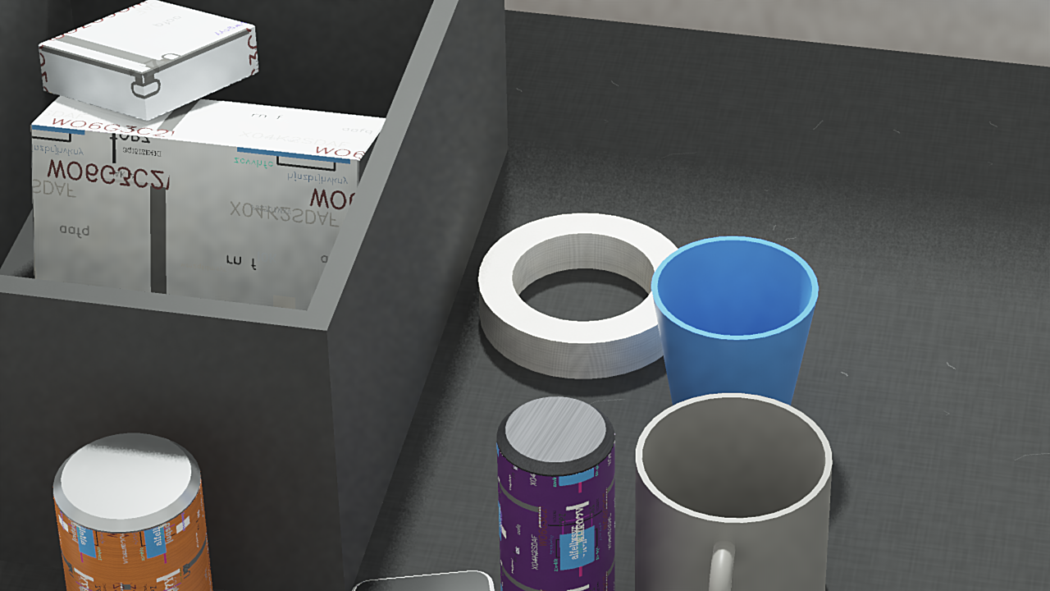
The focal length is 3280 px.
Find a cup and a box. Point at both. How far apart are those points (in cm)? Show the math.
Cup: at (733, 304), depth ≈ 167.7 cm
Box: at (148, 59), depth ≈ 170.6 cm
Difference in the image plane ≈ 32.8 cm
Depth difference = 170.6 - 167.7 = 2.9 cm
Straight-line distance = sqrt(difference in the image plane^2 + depth difference^2) = sqrt(32.8^2 + 2.9^2) = 32.9 cm
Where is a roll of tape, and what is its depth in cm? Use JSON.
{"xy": [566, 338], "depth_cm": 169.1}
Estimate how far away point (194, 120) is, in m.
1.71
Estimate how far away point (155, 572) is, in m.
1.46
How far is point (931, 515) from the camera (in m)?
1.62
